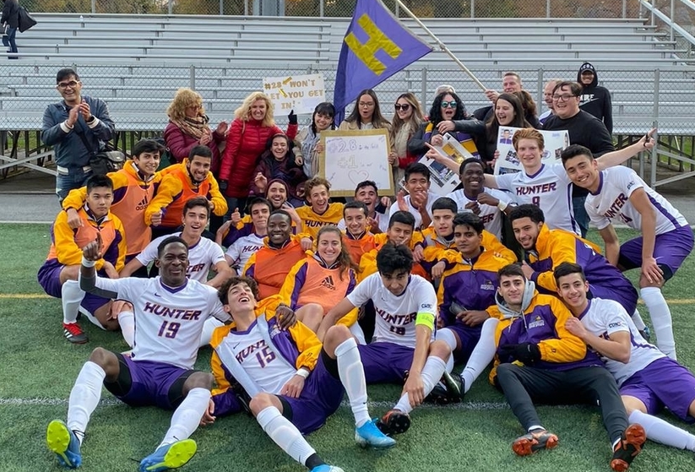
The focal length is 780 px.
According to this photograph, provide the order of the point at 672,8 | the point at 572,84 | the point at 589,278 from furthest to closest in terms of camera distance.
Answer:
the point at 672,8
the point at 572,84
the point at 589,278

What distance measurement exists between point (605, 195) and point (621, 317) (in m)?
1.31

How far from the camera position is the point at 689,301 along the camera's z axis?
697 centimetres

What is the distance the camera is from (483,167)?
6.59 metres

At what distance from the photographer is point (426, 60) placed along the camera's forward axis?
1678cm

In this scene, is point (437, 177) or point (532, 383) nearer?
point (532, 383)

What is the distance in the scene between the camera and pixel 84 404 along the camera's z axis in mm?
4078

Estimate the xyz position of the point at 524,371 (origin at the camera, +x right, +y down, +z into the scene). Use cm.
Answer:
(105, 81, 462)

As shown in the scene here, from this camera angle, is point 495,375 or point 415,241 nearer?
point 495,375

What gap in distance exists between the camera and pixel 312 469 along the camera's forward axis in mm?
3765

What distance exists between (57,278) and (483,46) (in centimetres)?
1346

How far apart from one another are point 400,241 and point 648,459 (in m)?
2.50

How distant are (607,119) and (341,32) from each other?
37.4 ft

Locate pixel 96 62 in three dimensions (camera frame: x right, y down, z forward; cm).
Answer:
(-519, -358, 1617)

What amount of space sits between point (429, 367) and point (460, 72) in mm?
11357

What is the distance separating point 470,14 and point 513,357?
50.8ft

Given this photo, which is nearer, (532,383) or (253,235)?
(532,383)

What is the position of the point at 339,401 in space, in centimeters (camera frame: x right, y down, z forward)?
(-5, 94, 444)

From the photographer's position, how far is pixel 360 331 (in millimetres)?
5516

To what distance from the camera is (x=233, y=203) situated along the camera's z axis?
7.80 metres

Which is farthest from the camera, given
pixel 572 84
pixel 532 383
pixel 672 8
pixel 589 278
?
pixel 672 8

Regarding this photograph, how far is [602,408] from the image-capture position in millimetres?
4324

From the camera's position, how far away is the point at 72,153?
7.27 m
